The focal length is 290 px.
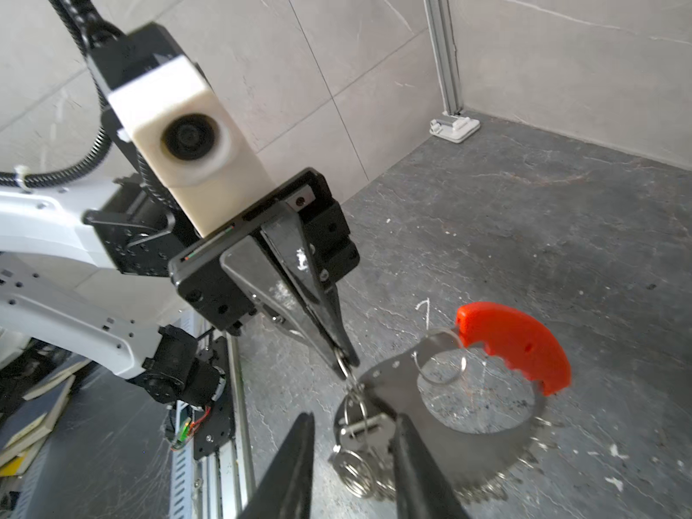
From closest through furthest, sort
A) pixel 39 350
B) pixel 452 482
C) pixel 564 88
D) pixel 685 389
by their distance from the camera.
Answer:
pixel 452 482 → pixel 685 389 → pixel 564 88 → pixel 39 350

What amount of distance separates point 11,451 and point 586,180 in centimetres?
120.9

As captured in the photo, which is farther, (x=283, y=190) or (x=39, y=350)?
(x=39, y=350)

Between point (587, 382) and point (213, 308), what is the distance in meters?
0.364

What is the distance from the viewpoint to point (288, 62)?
594 mm

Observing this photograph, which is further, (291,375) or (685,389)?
(291,375)

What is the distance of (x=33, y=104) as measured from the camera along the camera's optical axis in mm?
492

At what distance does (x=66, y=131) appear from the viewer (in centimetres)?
52.2

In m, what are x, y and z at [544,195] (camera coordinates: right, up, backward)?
(0.318, 0.096, -0.458)

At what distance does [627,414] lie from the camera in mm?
270

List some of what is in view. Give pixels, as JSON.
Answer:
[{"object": "curved red bar", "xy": [517, 342]}, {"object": "keyring", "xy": [356, 472]}]

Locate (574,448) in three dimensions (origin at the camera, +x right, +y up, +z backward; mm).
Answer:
(219, -169, -273)

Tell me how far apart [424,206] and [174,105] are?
20.35 inches

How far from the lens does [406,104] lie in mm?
728

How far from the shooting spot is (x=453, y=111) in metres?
0.752

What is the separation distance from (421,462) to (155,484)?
0.580 meters

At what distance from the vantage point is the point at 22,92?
48.0 centimetres

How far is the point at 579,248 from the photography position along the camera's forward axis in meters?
0.382
